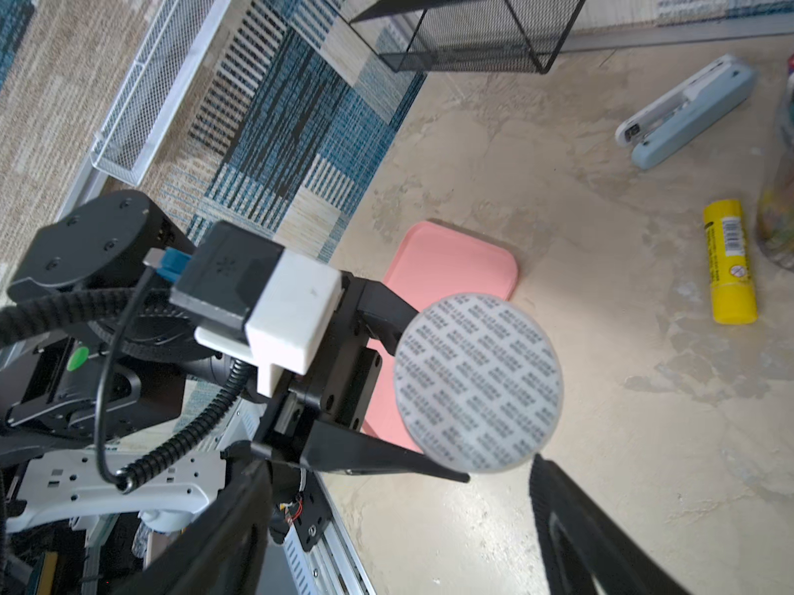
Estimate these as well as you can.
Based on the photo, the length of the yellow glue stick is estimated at four inches.
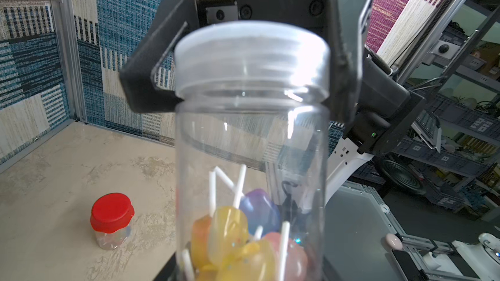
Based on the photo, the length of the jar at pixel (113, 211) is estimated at four inches.
